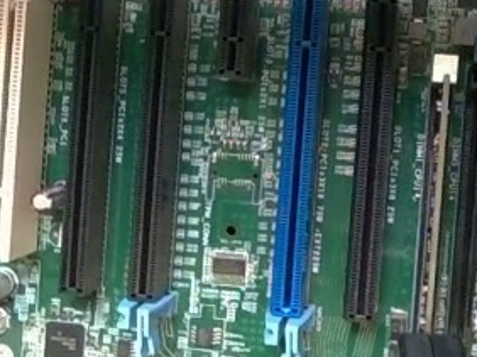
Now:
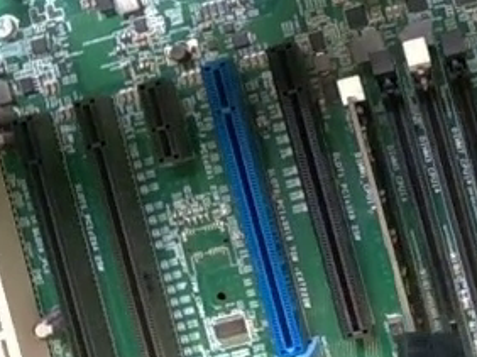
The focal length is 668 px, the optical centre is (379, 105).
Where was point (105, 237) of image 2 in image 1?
[134, 130]
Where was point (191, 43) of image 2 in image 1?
out of view
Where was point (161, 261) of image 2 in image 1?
[182, 174]
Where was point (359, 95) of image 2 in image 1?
[452, 77]
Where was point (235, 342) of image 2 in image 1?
[229, 282]
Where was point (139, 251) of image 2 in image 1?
[166, 156]
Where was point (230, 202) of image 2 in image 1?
[274, 139]
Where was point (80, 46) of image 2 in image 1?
out of view
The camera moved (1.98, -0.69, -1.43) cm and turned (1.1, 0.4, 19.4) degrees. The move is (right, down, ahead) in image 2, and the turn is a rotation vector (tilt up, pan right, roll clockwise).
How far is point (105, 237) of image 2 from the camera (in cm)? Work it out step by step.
Same point in image 1: (134, 130)
Lens distortion: small
Corrected for the turn = (134, 130) rotated by (-1.1, -0.4, -19.4) degrees = (153, 224)
Parallax in x = 153 − 105 = 48 px
Pixels from centre = 153 − 379 = -226 px
Depth = (focal length × move right − pixels from centre × move ahead) / parallax = (668 × 1.98 − (-226) × (-1.43)) / 48 = (1322.64 − 323.18) / 48 = 999.46 / 48 = 20.8 cm
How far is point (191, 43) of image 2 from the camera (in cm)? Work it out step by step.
Same point in image 1: out of view, so can't triangulate
Depth by eye ≈ 20.8 cm
